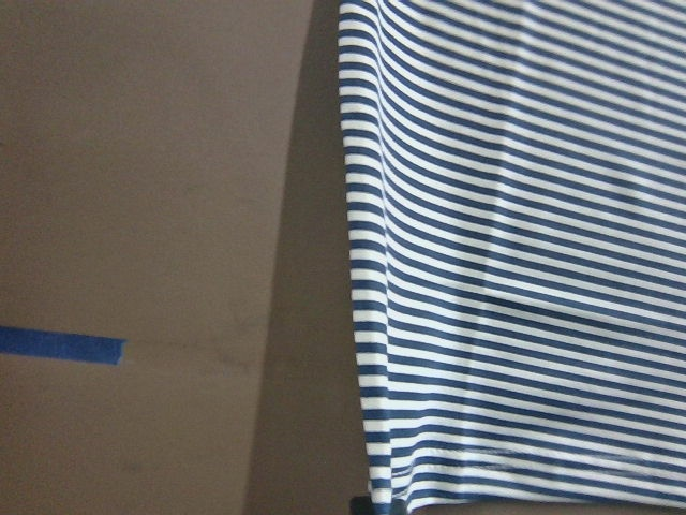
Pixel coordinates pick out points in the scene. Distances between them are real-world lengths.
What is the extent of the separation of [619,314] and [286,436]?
0.512 feet

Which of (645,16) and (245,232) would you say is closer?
(245,232)

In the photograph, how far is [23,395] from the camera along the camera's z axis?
18.7 cm

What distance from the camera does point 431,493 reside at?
0.203m

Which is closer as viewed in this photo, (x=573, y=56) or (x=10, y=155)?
(x=10, y=155)

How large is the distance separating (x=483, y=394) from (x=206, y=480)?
0.390ft

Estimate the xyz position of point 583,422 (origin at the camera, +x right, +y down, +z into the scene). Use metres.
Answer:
(0.106, 0.071, 0.220)

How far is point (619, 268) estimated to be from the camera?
0.226m

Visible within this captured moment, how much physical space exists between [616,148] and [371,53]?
0.125 metres

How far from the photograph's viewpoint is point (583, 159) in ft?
0.735

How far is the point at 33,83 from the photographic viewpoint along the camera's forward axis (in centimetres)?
18.6

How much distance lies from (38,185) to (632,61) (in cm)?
26.1

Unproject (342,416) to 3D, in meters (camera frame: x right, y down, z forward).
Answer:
(0.000, 0.064, 0.204)

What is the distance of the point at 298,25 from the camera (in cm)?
19.9

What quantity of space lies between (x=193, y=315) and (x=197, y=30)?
0.365 feet

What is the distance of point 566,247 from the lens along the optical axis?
221 millimetres

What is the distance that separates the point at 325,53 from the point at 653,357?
19.8cm

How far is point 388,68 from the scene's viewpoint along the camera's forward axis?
206 mm

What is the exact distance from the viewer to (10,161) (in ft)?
0.609

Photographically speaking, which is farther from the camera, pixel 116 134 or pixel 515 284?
pixel 515 284

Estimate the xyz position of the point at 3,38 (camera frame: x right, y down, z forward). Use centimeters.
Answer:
(-12.7, -8.3, 18.4)
